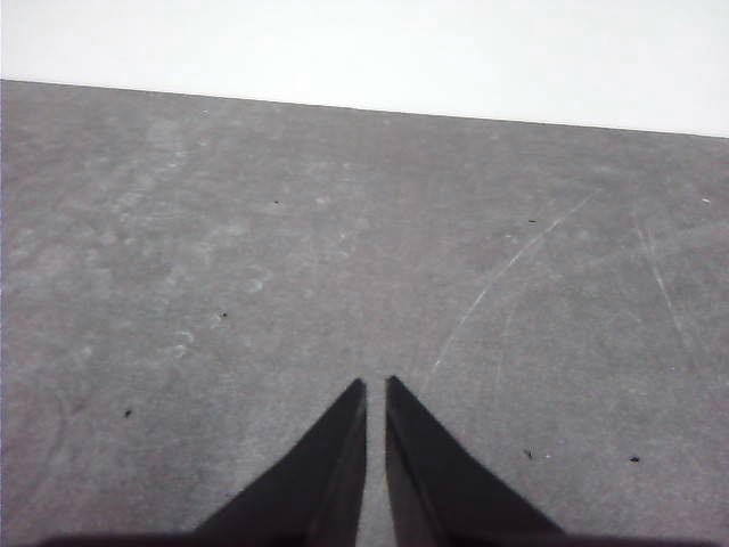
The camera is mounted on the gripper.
Relative to the camera, the surface at 559,479 sits at a depth of 24.0 cm.
The surface at 175,59 is more remote from the camera than the surface at 100,503 by 43.6 cm.
Seen from the camera, the surface at 120,58 lies at a depth of 65.1 cm.
Between the surface at 246,262 and the surface at 120,488, the nearer to the camera turns out to be the surface at 120,488.
In camera coordinates, the surface at 580,130 has a depth of 67.3 cm.
Measured in 3D, the distance from the surface at 100,503 to the surface at 246,262 is 18.7 cm.
The estimated distance from the surface at 175,59 to the surface at 120,488 is 57.7 cm.
